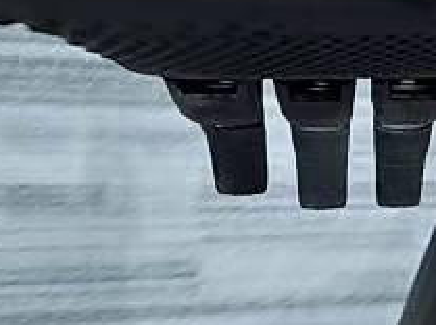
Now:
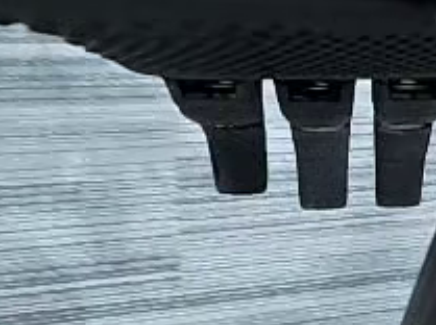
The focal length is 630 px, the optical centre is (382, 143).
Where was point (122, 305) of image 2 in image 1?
[139, 309]
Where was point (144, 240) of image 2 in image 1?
[165, 246]
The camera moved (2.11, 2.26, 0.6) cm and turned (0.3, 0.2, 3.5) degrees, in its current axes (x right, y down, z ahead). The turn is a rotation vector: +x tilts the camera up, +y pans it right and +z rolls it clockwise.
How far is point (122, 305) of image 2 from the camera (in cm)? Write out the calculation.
Match in image 1: (139, 309)
Lens distortion: small
With the camera's turn undone = (139, 309) rotated by (-0.3, -0.2, -3.5) degrees = (147, 327)
Shift in x = 147 - 122 = 25 px
Pixels from centre = 147 - 382 = -235 px
Depth = (focal length × move right - pixels from centre × move ahead) / shift = (630 × 2.11 - (-235) × 0.6) / 25 = (1329.3 - (-141)) / 25 = 1470.3 / 25 = 58.8 cm
